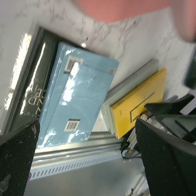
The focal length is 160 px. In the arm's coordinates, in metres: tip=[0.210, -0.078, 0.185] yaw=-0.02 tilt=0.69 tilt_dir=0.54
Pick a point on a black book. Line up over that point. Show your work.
Black book: at (25, 95)
Going straight down, the gripper lands at: (31, 70)
Error right in the image ≈ -0.018 m
Error up in the image ≈ -0.042 m
Image right, in the arm's axes = (cos(yaw), sin(yaw)) = (cos(-0.02), sin(-0.02)) = (1.000, -0.020)
Image up, in the arm's axes = (-sin(yaw), cos(yaw)) = (0.020, 1.000)
Move = error right * image right + error up * image up = -0.018 * (1.000, -0.020) + (-0.042) * (0.020, 1.000) = (-0.019, -0.042) m
Target = tip + move = (0.210, -0.078) + (-0.019, -0.042) = (0.191, -0.120) m
Length of the move = sqrt((-0.019)^2 + (-0.042)^2) = 0.046 m
Already lined up (within 0.02 m)? 0.046 >= 0.02, so no
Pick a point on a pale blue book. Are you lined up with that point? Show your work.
Pale blue book: at (77, 104)
Going straight down, the gripper lands at: (31, 70)
Error right in the image ≈ 0.077 m
Error up in the image ≈ -0.087 m
Image right, in the arm's axes = (cos(yaw), sin(yaw)) = (cos(-0.02), sin(-0.02)) = (1.000, -0.020)
Image up, in the arm's axes = (-sin(yaw), cos(yaw)) = (0.020, 1.000)
Move = error right * image right + error up * image up = 0.077 * (1.000, -0.020) + (-0.087) * (0.020, 1.000) = (0.075, -0.089) m
Target = tip + move = (0.210, -0.078) + (0.075, -0.089) = (0.285, -0.167) m
Length of the move = sqrt(0.075^2 + (-0.089)^2) = 0.116 m
Lined up (within 0.02 m)? 0.116 >= 0.02, so no
